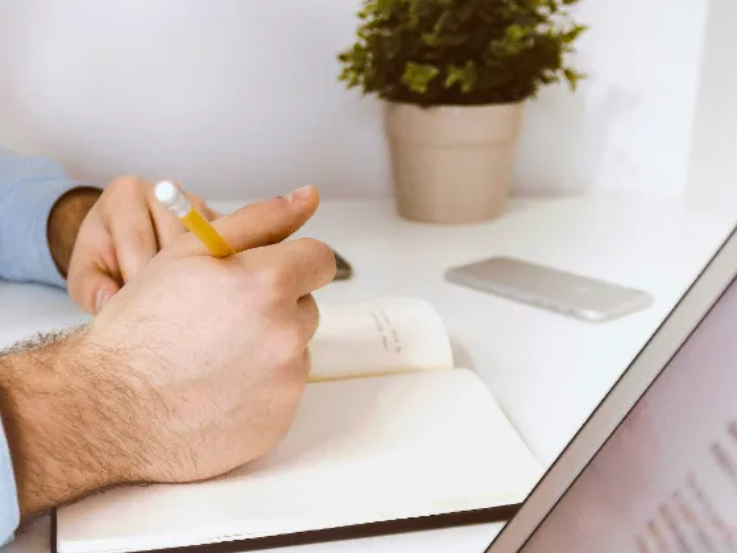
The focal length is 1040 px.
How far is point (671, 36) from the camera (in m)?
0.903
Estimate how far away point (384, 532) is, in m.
0.416
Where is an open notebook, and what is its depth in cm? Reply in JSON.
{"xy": [335, 457], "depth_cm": 45.9}
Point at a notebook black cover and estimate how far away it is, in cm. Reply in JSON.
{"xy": [281, 537], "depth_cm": 41.3}
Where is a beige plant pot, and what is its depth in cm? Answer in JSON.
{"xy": [452, 160], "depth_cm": 81.5}
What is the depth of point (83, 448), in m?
0.432
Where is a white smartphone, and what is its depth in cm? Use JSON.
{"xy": [550, 288], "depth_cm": 67.0}
